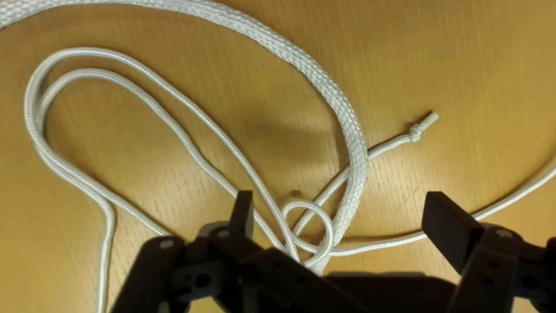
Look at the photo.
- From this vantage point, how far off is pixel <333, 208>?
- 10.5 inches.
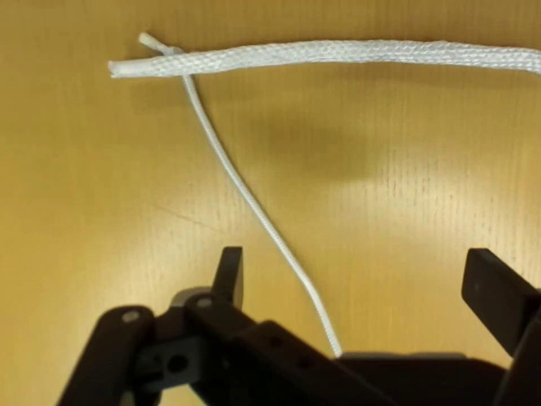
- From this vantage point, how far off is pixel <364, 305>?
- 12.0 inches.
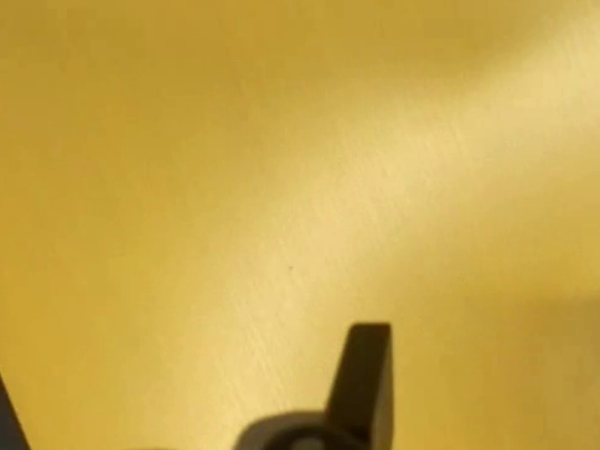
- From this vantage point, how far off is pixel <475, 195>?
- 23.3 inches.
